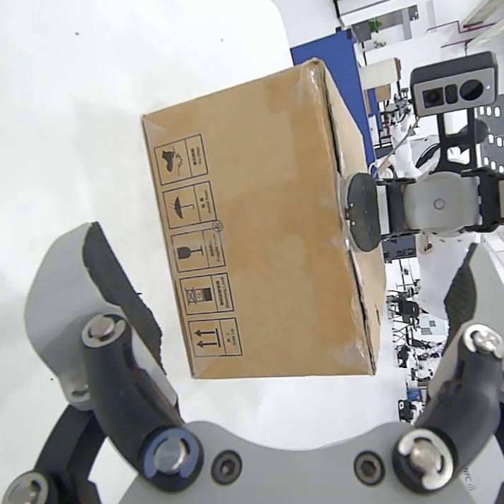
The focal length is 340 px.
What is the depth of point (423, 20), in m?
6.638
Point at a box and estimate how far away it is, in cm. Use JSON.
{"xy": [252, 164], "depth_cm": 26.2}
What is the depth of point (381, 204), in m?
0.266
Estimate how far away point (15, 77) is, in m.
0.186
